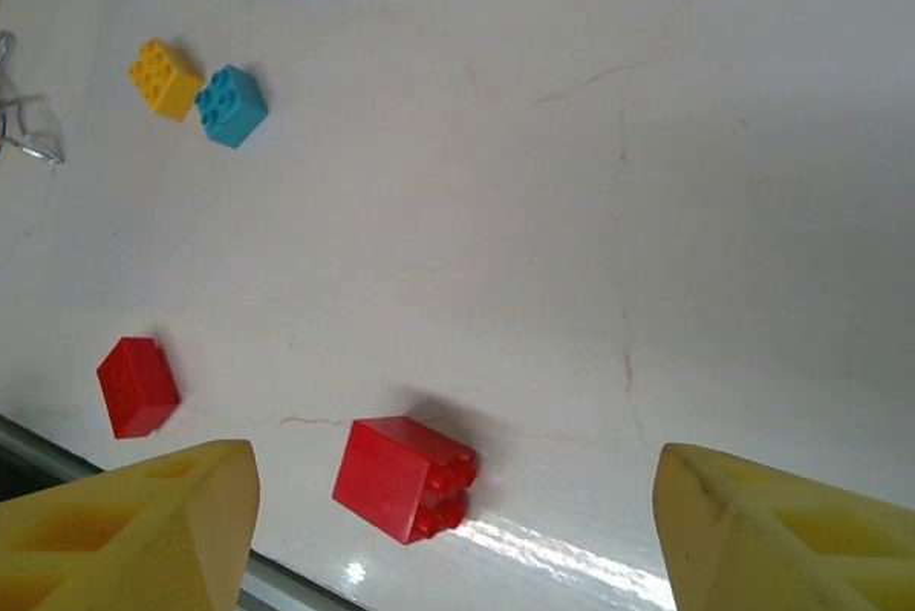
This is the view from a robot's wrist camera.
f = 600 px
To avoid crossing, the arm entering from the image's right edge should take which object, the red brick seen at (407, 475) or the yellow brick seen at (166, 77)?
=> the red brick
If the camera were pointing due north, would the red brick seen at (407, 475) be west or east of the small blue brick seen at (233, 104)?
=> east
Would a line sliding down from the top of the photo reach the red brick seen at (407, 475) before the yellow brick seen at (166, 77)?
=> no
